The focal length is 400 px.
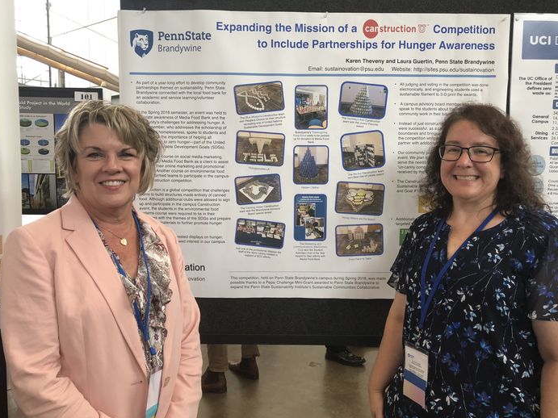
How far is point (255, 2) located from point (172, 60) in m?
0.41

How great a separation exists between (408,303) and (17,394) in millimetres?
1158

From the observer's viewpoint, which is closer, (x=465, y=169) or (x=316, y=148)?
(x=465, y=169)

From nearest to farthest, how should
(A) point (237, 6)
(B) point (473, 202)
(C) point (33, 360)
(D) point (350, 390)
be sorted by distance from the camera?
(C) point (33, 360) < (B) point (473, 202) < (A) point (237, 6) < (D) point (350, 390)

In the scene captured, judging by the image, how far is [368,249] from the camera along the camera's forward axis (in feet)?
5.64

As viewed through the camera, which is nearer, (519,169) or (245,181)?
(519,169)

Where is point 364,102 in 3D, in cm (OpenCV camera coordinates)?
(36, -45, 165)

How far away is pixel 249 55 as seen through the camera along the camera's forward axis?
5.39 feet

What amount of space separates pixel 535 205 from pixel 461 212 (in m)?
0.21

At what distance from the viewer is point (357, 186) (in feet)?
5.57

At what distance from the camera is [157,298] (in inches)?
47.8

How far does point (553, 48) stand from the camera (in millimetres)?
1625

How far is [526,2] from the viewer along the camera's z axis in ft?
5.28

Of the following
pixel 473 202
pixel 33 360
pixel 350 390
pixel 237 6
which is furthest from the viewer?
pixel 350 390

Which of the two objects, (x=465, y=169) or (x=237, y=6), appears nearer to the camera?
(x=465, y=169)

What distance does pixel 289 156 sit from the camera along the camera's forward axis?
66.4 inches

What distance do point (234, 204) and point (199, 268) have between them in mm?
313

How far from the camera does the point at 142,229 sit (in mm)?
1309

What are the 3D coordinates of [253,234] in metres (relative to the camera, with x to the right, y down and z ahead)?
(-0.11, 0.11, 1.71)

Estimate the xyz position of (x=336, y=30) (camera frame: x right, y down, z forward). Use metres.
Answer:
(0.23, -0.73, 1.62)

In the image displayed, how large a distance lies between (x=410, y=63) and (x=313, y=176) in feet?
2.01

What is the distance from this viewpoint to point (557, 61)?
1630mm

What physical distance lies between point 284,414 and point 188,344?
65.2 inches
